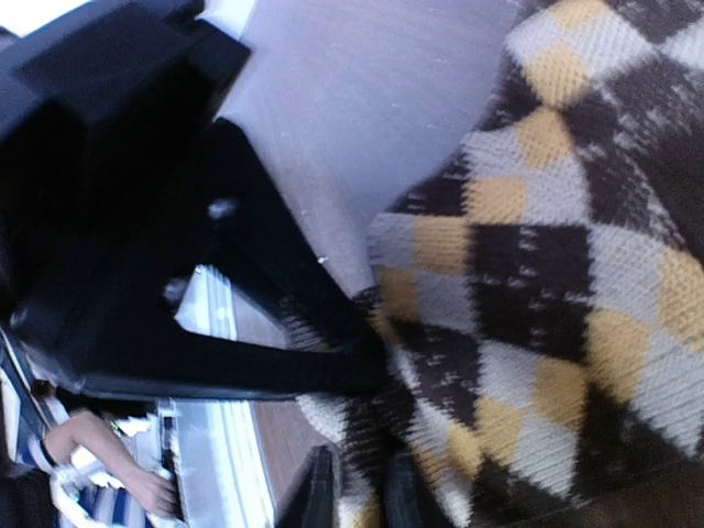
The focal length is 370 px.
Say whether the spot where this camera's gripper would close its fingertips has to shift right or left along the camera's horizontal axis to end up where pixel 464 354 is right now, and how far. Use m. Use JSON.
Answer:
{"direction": "right", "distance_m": 0.021}

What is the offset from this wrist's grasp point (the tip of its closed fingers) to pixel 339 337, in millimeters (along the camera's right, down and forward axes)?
(-6, -35, 1)

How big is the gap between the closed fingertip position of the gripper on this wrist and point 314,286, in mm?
50

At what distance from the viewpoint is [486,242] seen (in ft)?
0.23

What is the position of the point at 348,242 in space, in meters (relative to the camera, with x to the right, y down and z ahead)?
(-0.003, -0.006, 0.123)

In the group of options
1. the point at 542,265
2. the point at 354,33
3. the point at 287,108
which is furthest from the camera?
the point at 287,108

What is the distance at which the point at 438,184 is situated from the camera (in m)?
0.09

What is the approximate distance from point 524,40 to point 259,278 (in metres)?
0.09

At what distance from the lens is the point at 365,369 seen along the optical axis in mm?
95

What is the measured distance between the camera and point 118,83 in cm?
4.8

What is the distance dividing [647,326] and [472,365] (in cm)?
3.7

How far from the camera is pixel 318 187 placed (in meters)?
0.14

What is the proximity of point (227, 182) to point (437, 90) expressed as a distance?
58mm

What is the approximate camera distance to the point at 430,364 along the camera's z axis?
0.273ft

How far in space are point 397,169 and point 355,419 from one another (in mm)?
69

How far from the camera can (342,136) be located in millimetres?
131

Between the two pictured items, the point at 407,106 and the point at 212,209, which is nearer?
the point at 212,209

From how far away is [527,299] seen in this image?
62 mm

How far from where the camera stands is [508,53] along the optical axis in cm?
7.0

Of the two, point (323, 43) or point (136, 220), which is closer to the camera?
point (136, 220)

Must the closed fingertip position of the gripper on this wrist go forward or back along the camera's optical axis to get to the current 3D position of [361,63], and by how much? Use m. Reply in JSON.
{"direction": "forward", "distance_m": 0.033}

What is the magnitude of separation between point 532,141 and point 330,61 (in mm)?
114

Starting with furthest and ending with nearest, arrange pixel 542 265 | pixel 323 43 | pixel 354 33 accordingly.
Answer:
pixel 323 43 → pixel 354 33 → pixel 542 265

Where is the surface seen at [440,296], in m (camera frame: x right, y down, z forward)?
(0.018, 0.008, 0.080)

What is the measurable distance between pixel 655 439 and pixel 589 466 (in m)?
0.01

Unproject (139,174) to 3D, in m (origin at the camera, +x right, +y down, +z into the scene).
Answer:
(-0.042, -0.017, 0.062)

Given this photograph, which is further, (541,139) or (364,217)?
(364,217)
